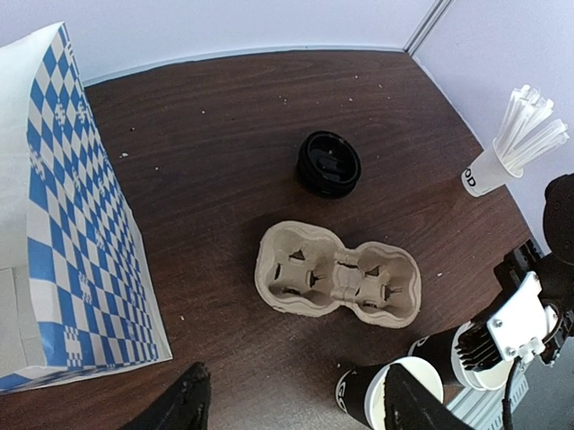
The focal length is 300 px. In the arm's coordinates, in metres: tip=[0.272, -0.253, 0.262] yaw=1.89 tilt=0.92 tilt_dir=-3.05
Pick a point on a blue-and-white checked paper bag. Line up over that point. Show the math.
Blue-and-white checked paper bag: pixel (81, 318)
Going straight down, the gripper lands at: (234, 365)
Error right in the picture ≈ -0.076 m
Error up in the picture ≈ 0.012 m
Picture right, in the arm's axes = (cos(yaw), sin(yaw)) = (cos(1.89), sin(1.89)) = (-0.314, 0.949)
Picture up, in the arm's axes = (-sin(yaw), cos(yaw)) = (-0.949, -0.314)
Move = error right × picture right + error up × picture up = -0.076 × (-0.314, 0.949) + 0.012 × (-0.949, -0.314) = (0.012, -0.076) m
Target = tip + move = (0.272, -0.253) + (0.012, -0.076) = (0.284, -0.329) m
Distance to move = √(0.012² + (-0.076)²) = 0.077 m
Lined up before the move (within 0.02 m)? 0.077 ≥ 0.02, so no
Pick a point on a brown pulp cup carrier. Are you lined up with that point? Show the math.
Brown pulp cup carrier: pixel (308, 275)
Going straight down, the gripper lands at: (234, 365)
Error right in the picture ≈ 0.085 m
Error up in the picture ≈ 0.113 m
Picture right, in the arm's axes = (cos(yaw), sin(yaw)) = (cos(1.89), sin(1.89)) = (-0.314, 0.949)
Picture up, in the arm's axes = (-sin(yaw), cos(yaw)) = (-0.949, -0.314)
Move = error right × picture right + error up × picture up = 0.085 × (-0.314, 0.949) + 0.113 × (-0.949, -0.314) = (-0.134, 0.045) m
Target = tip + move = (0.272, -0.253) + (-0.134, 0.045) = (0.138, -0.208) m
Distance to move = √((-0.134)² + 0.045²) = 0.141 m
Lined up (within 0.02 m)? 0.141 ≥ 0.02, so no
